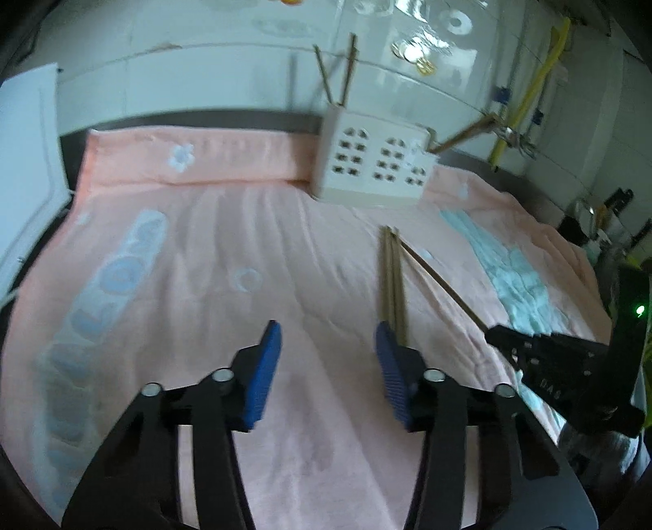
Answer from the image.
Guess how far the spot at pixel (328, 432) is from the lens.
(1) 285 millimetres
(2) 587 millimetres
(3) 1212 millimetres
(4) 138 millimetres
4
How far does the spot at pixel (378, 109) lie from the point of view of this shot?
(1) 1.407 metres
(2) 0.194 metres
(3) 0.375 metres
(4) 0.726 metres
3
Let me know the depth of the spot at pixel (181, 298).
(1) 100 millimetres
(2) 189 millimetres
2
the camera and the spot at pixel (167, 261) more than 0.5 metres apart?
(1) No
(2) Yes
1
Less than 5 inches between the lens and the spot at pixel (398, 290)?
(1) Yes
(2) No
2
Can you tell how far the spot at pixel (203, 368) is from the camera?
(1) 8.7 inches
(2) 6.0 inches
2
